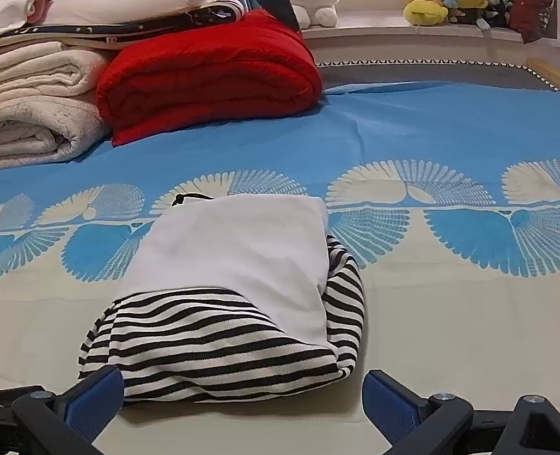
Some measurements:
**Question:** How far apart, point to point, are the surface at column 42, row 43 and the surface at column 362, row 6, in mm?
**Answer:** Close to 1497 millimeters.

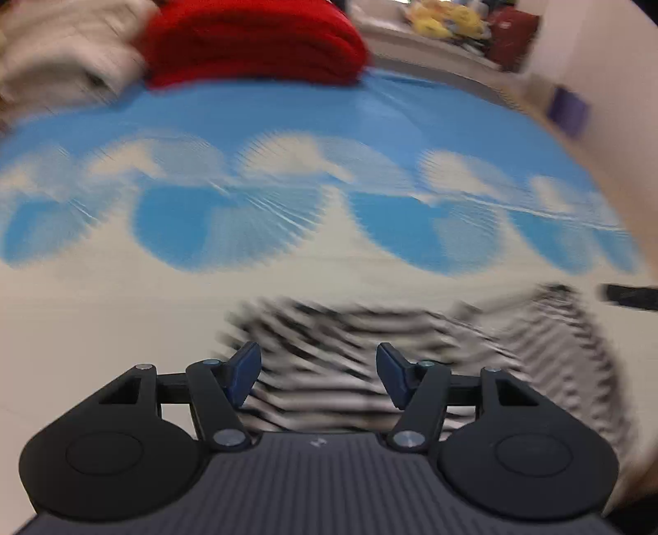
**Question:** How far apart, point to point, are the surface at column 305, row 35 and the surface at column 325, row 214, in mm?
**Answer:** Close to 485 millimeters.

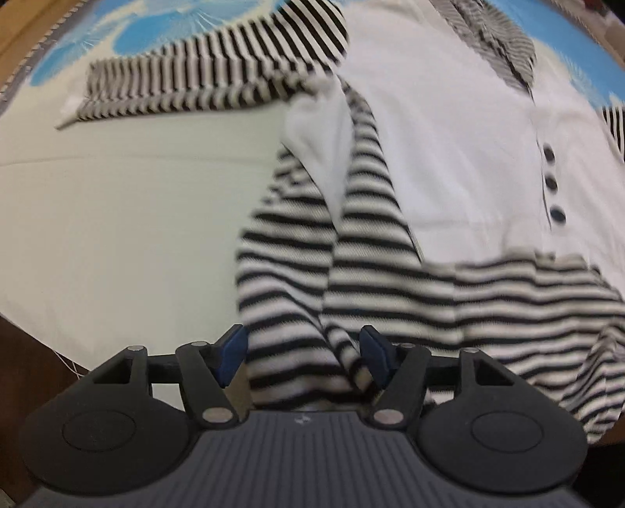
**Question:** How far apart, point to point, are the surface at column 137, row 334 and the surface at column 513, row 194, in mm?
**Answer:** Close to 360 millimeters.

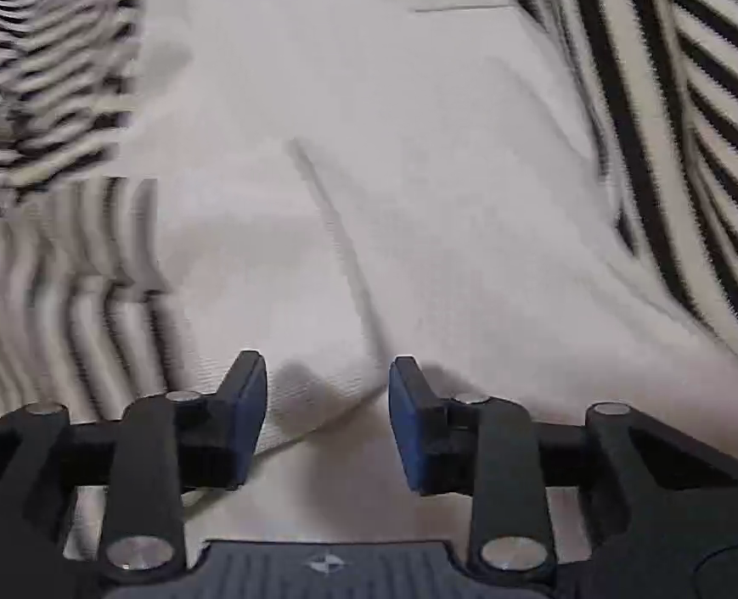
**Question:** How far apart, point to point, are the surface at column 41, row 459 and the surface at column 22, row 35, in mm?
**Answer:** Close to 282 millimeters.

